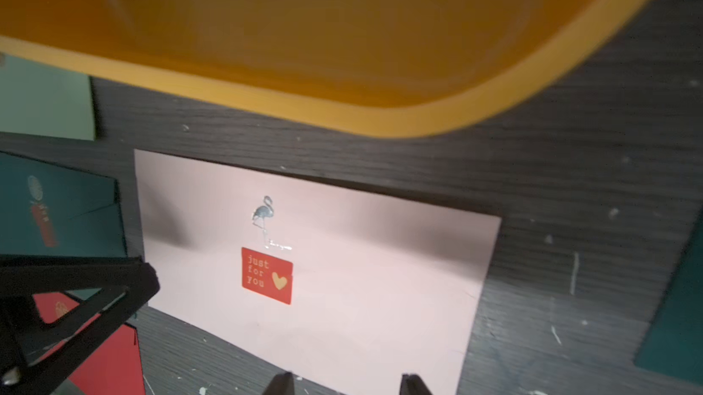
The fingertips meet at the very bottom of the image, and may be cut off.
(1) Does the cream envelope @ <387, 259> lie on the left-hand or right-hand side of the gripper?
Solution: Confirmed: right.
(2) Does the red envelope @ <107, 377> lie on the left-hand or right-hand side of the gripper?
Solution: Confirmed: left.
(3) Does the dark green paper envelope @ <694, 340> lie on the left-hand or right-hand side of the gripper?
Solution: Confirmed: right.
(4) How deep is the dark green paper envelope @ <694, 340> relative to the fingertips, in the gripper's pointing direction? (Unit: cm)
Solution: 1.3 centimeters or so.
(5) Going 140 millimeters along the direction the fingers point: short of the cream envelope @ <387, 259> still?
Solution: No.
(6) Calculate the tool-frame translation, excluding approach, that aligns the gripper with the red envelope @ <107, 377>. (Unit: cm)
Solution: Go 25.2 centimeters left and 17.1 centimeters down.
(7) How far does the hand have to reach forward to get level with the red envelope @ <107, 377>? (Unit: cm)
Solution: It's 12.9 centimeters.
